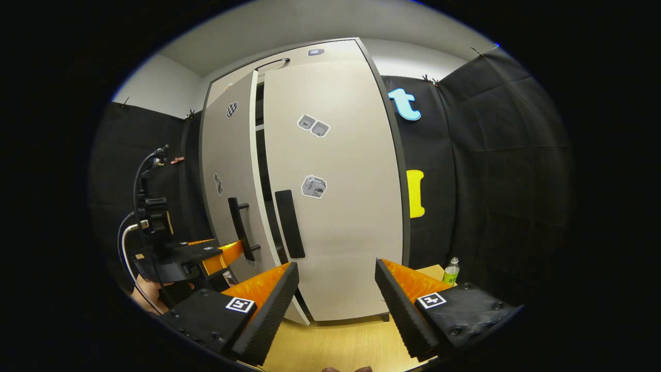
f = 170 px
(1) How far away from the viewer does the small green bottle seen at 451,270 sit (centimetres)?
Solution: About 45.5 cm
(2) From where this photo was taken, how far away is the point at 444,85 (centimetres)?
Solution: About 73.6 cm
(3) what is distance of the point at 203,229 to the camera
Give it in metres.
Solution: About 0.861 m
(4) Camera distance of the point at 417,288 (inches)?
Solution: About 3.1 in
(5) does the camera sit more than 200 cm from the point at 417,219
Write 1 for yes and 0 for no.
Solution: 0
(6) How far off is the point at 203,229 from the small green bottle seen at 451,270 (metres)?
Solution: About 1.418 m
